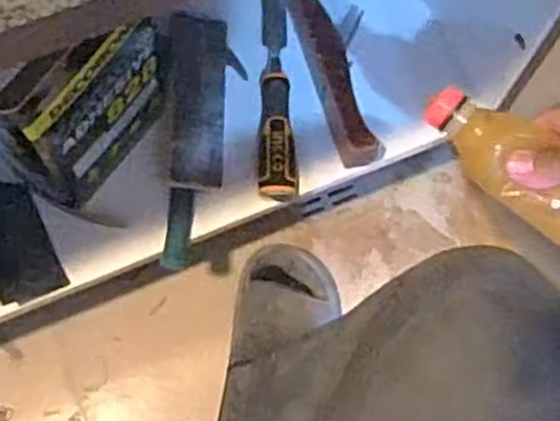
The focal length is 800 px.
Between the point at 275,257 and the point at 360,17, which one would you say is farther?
the point at 275,257

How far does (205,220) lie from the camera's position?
798 millimetres

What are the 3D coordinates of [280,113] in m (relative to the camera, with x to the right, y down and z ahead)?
(0.000, -0.101, 0.830)

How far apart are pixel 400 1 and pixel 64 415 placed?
23.57 inches

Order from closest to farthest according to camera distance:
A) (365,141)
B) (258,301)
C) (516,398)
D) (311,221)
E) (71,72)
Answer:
(516,398) < (71,72) < (365,141) < (258,301) < (311,221)

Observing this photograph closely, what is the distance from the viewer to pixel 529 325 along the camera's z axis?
1.471 feet

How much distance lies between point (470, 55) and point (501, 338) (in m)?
0.52

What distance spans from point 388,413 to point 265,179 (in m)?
0.39

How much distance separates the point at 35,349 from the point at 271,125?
387 mm

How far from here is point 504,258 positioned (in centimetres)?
46.3

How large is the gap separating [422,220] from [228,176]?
11.72 inches

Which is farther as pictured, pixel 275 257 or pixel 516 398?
pixel 275 257

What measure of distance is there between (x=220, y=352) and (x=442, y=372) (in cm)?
51.5

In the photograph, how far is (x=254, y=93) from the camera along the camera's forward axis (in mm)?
833

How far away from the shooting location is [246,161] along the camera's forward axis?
2.652ft

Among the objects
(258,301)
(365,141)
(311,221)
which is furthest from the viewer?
(311,221)

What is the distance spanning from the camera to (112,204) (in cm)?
80.7

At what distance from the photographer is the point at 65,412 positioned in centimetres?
90.3

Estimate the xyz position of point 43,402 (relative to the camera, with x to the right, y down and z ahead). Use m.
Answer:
(-0.268, 0.217, 0.906)

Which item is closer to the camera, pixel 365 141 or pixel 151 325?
pixel 365 141

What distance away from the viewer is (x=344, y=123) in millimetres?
804

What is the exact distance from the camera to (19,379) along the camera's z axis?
91.1cm

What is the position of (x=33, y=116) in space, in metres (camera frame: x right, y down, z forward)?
(-0.187, -0.071, 0.599)
